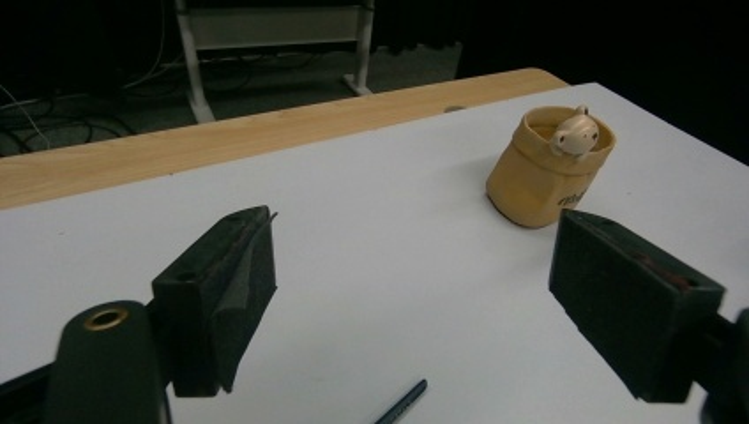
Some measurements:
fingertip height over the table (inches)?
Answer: 5.5
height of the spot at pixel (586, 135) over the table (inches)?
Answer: 3.8
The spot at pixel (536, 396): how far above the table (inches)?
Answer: 0.0
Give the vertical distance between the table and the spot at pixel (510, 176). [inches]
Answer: 1.5
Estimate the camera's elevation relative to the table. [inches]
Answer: 8.8
